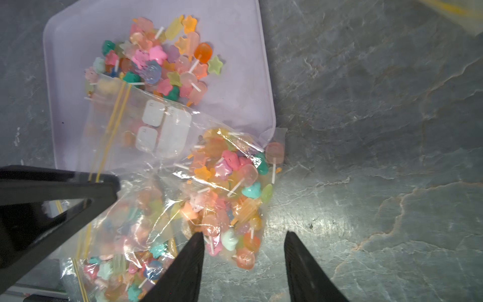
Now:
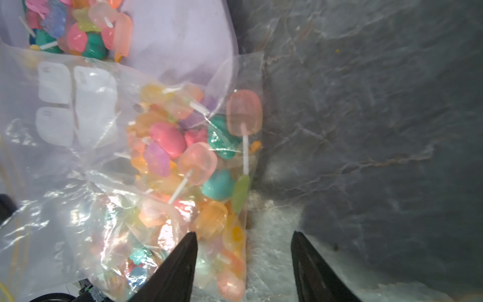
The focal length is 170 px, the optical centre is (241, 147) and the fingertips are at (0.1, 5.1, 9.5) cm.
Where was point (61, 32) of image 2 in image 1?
[155, 81]
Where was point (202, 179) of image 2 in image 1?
[251, 183]
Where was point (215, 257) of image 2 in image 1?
[240, 237]
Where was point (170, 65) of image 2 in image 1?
[229, 118]
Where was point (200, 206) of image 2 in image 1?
[240, 201]
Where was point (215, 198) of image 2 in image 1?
[250, 196]
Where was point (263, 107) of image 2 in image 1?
[284, 151]
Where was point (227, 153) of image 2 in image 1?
[263, 171]
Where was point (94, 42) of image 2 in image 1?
[174, 91]
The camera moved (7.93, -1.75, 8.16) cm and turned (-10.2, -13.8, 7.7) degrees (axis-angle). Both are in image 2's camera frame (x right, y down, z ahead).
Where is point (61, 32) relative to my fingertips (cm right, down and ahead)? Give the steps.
Match in image 1: (155, 81)
Lens distortion: small
With the camera's turn undone = (155, 81) rotated by (10.2, 13.8, -7.7) degrees = (187, 61)
Shift in x = 187 - 61 = 126 px
Pixels from centre = 187 - 241 = -54 px
Depth = (focal length * move right - pixels from centre * move ahead) / shift = (170 * 7.93 - (-54) * 8.16) / 126 = (1348.1 - (-440.64)) / 126 = 1788.74 / 126 = 14.2 cm
Right of the camera ~ -15.2 cm
Down from the camera ~ -9.0 cm
From the fingertips = (right, down, depth) - fingertips = (-15.2, -9.0, 14.2) - (0.1, 5.1, 9.5) = (-15.3, -14.1, 4.7) cm
Between the fingers? no
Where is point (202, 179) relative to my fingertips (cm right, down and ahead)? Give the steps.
Match in image 1: (251, 183)
Lens distortion: small
With the camera's turn undone = (251, 183) rotated by (10.2, 13.8, -7.7) degrees = (296, 149)
Shift in x = 296 - 202 = 94 px
Pixels from centre = 296 - 241 = 55 px
Depth = (focal length * move right - pixels from centre * move ahead) / shift = (170 * 7.93 - 55 * 8.16) / 94 = (1348.1 - 448.8) / 94 = 899.3 / 94 = 9.6 cm
Right of the camera = (x - centre x) * depth / focal length = (202 - 241) * 9.6 / 170 = -2.2 cm
Down from the camera = (y - centre y) * depth / focal length = (179 - 147) * 9.6 / 170 = 1.8 cm
From the fingertips = (right, down, depth) - fingertips = (-2.2, 1.8, 9.6) - (0.1, 5.1, 9.5) = (-2.3, -3.3, 0.1) cm
Between the fingers? no
